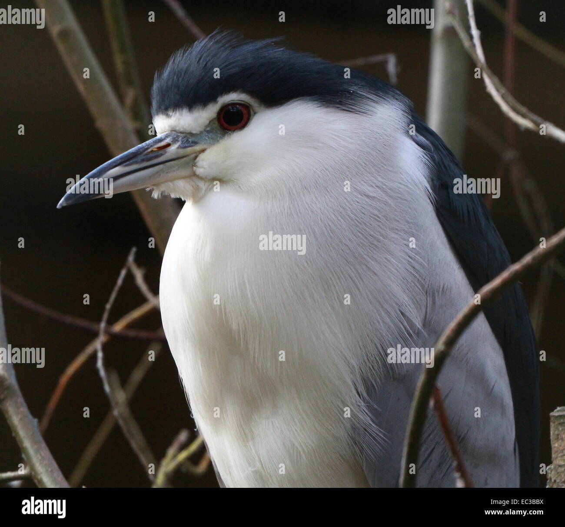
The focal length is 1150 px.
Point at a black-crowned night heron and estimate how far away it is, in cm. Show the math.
Location: (327, 274)
Edge pixels: (191, 47), (452, 485)
Size in pixels = √((452 - 191)² + (485 - 47)²) = 510 px
True size ≈ 21.5 cm
Depth = focal length · true size / size in pixels = 1150 · 21.5 / 510 = 48.5 cm
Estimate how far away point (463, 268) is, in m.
0.511
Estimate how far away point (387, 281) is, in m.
0.481
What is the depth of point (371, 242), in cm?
48.0
